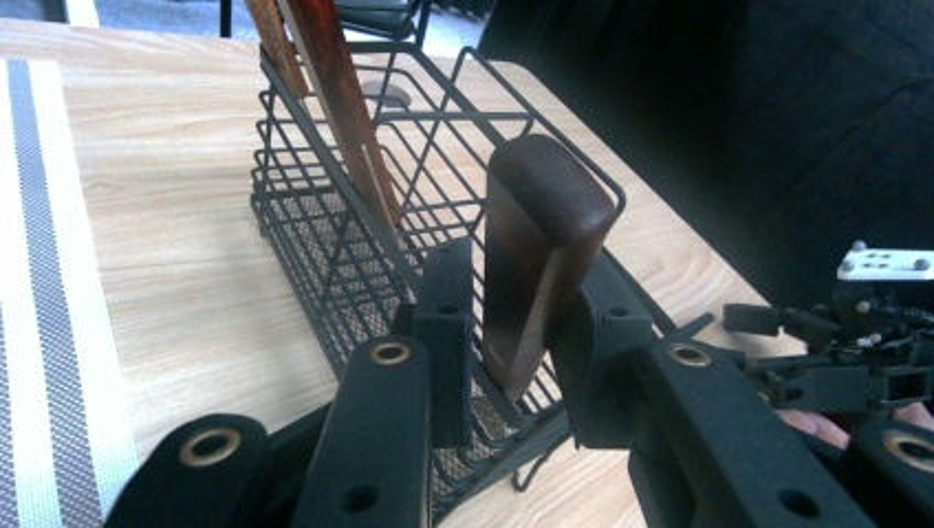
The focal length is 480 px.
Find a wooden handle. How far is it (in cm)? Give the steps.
Pixel: (355, 128)
Edges: (326, 118), (364, 102)
Size in pixels = sqrt((364 - 326)^2 + (118 - 102)^2) = 41 px
Actual size: about 1.2 cm
Distance = focal length * actual size / size in pixels = 480 * 1.2 / 41 = 14.0 cm
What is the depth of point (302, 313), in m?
0.27
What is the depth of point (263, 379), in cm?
23.6
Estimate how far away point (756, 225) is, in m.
1.16
